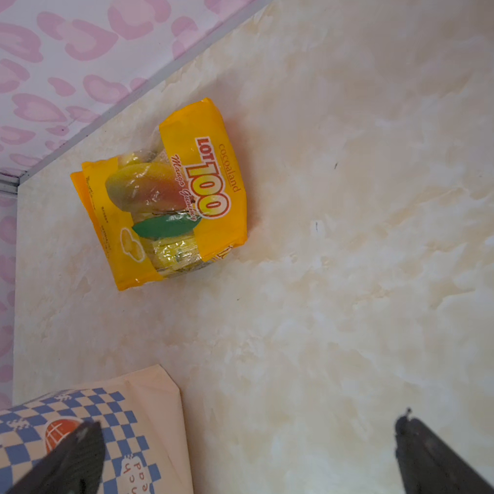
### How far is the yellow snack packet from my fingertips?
0.231 meters from the fingertips.

